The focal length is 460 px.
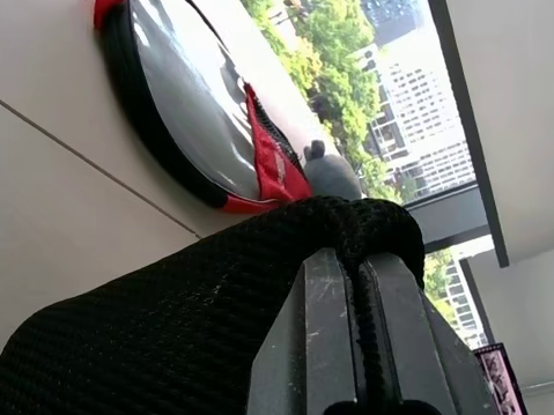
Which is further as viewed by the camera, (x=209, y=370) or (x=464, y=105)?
(x=464, y=105)

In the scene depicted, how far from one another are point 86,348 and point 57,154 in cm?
13.0

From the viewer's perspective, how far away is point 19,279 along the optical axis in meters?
0.172

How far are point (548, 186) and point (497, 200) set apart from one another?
0.295 feet

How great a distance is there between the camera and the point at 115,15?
0.279 m

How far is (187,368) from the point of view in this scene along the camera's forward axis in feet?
0.314

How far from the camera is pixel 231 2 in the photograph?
55.2 cm

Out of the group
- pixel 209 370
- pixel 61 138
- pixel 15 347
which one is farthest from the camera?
pixel 61 138

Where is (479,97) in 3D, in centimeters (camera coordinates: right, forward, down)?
(31.9, 71.4, -17.3)

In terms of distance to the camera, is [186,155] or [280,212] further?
[186,155]

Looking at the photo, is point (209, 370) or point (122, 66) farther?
point (122, 66)

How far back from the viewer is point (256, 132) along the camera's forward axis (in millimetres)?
400

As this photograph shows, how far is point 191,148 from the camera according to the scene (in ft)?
0.978

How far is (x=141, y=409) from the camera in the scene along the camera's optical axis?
95 mm

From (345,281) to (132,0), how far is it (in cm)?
26.9

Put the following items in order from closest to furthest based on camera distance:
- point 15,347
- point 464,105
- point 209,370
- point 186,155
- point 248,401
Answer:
point 248,401
point 209,370
point 15,347
point 186,155
point 464,105

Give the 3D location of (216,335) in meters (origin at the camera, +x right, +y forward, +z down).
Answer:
(-0.013, 0.097, 0.027)

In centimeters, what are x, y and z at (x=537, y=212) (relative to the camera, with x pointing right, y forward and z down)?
(49.0, 83.2, 0.8)

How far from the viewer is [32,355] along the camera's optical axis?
0.384 feet

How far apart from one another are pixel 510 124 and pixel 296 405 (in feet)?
2.615

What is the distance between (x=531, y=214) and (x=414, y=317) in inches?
35.39

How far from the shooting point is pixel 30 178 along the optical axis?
19.5 centimetres

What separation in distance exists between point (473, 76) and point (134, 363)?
2.359 ft
